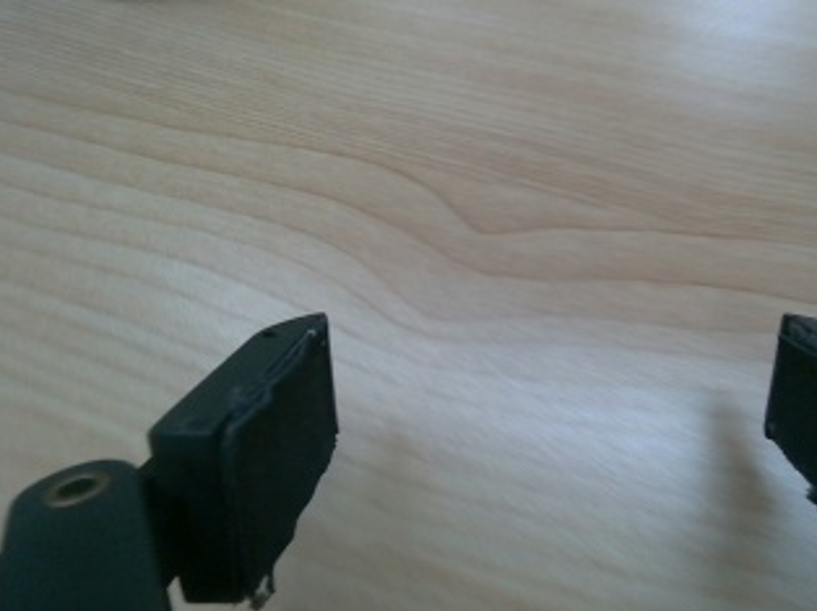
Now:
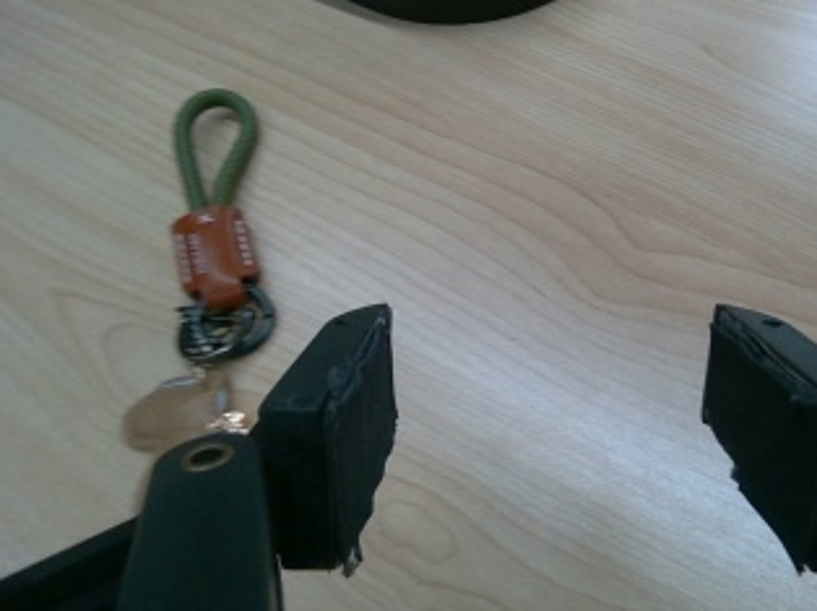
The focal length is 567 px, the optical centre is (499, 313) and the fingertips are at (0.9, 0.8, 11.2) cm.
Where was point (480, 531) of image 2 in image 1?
out of view
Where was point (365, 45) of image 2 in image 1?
[81, 30]
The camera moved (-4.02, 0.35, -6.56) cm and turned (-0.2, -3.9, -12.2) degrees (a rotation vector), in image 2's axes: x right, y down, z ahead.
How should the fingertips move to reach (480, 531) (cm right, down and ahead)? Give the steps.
Same point in image 1: out of view, so can't triangulate
Estimated depth ≈ 16.4 cm
Right of the camera = (x - centre x) * depth / focal length = (480 - 499) * 16.4 / 567 = -0.5 cm
Down from the camera = (y - centre y) * depth / focal length = (531 - 313) * 16.4 / 567 = 6.3 cm
From the fingertips = (right, down, depth) - fingertips = (-0.5, 6.3, 16.4) - (0.9, 0.8, 11.2) = (-1.4, 5.5, 5.2) cm
Between the fingers? no
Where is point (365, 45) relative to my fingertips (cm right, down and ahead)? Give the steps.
Same point in image 1: (81, 30)
Lens distortion: small
Corrected for the turn = (81, 30) rotated by (0.2, 3.9, 12.2) degrees = (202, -35)
Shift in x = 202 - 365 = -163 px
Pixels from centre = 202 - 499 = -297 px
Depth = (focal length * move right - pixels from centre * move ahead) / shift = (567 * (-4.02) - (-297) * (-6.56)) / (-163) = (-2279.34 - 1948.32) / (-163) = -4227.66 / (-163) = 25.9 cm
Right of the camera = (x - centre x) * depth / focal length = (365 - 499) * 25.9 / 567 = -6.1 cm
Down from the camera = (y - centre y) * depth / focal length = (45 - 313) * 25.9 / 567 = -12.2 cm
From the fingertips = (right, down, depth) - fingertips = (-6.1, -12.2, 25.9) - (0.9, 0.8, 11.2) = (-7.0, -13.0, 14.7) cm
Between the fingers? no
